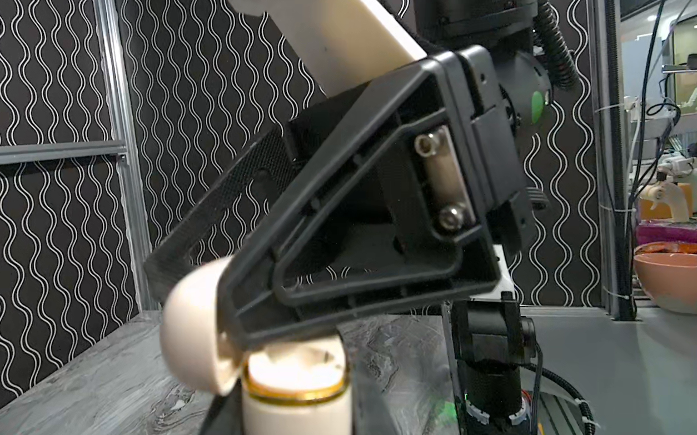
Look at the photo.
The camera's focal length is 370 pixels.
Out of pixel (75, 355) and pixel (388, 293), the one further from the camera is pixel (75, 355).
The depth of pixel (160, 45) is 822 millimeters.
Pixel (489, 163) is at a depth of 118 millimeters.
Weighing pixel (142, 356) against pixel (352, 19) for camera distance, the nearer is pixel (352, 19).
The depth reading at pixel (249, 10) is 130 millimeters.
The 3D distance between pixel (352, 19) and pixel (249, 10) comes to 39 millimeters.
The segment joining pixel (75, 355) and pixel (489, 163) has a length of 947 millimeters.
